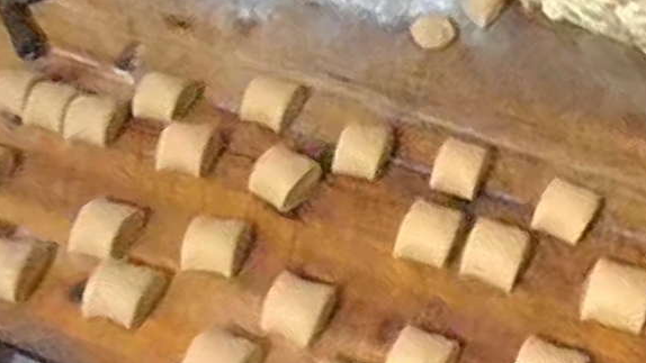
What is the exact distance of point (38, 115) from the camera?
34.60 inches

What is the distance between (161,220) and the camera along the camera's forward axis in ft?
2.589

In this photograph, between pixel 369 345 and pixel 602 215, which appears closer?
pixel 369 345

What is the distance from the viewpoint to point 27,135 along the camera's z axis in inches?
34.31

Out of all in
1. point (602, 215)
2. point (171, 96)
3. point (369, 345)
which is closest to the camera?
point (369, 345)

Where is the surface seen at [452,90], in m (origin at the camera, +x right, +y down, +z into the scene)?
(0.147, -0.103, 0.896)

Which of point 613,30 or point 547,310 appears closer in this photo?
point 547,310

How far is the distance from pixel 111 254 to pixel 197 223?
8.5 centimetres

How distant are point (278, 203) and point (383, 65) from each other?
9.43 inches

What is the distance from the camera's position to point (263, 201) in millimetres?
808

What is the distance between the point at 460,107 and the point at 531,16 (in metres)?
0.175

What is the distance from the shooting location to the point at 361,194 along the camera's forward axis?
802 millimetres

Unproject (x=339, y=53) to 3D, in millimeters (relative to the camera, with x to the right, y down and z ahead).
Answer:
(19, -152, 939)

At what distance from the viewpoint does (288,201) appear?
2.575 ft

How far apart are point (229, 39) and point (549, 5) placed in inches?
15.28

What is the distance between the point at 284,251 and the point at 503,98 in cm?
30.7

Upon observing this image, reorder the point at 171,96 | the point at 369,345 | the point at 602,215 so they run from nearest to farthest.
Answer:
1. the point at 369,345
2. the point at 602,215
3. the point at 171,96

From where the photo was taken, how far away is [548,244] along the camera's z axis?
2.476 feet

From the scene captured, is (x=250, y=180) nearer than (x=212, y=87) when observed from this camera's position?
Yes

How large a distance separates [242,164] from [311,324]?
208 millimetres

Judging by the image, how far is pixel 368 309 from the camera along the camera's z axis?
724 millimetres

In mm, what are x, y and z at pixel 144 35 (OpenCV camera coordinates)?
(-213, -175, 960)

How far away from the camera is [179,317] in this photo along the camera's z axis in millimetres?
735
